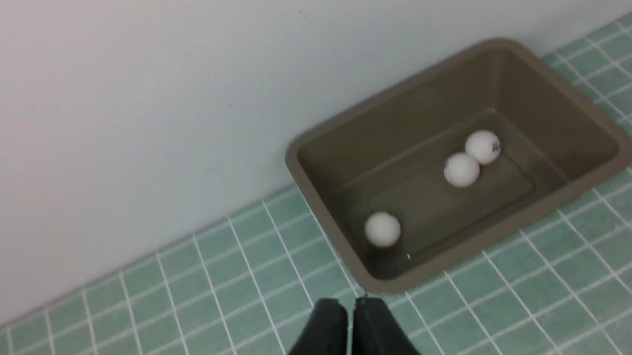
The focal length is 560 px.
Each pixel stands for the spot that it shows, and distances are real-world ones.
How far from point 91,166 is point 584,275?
0.509 metres

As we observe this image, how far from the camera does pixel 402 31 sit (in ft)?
1.981

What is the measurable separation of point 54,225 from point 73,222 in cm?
1.8

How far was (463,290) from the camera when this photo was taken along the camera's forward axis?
0.581m

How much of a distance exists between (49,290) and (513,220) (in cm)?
53.3

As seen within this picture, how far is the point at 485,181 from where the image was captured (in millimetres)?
647

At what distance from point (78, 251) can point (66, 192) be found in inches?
3.99

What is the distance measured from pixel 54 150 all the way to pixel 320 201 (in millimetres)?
255

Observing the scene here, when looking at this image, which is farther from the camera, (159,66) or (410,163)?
(410,163)

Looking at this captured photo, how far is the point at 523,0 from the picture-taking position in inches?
25.54

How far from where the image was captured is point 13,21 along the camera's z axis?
0.429 m

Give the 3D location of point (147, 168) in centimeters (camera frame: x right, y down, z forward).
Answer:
(-17.6, -0.9, 59.6)

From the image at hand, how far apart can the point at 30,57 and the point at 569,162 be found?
53.2 cm

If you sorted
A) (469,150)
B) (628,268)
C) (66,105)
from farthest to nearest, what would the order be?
1. (469,150)
2. (628,268)
3. (66,105)

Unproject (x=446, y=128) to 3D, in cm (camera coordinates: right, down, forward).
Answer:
(16.2, -6.1, 69.5)

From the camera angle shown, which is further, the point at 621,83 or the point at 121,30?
the point at 621,83

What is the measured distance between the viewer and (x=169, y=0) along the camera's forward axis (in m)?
0.468

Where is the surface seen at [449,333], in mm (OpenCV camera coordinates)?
(136, 158, 557)

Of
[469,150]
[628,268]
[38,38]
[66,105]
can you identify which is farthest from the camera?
[469,150]

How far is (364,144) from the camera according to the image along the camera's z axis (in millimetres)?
659

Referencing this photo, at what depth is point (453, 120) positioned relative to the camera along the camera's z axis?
69.3 cm

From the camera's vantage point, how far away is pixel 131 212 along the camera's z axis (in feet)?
2.077
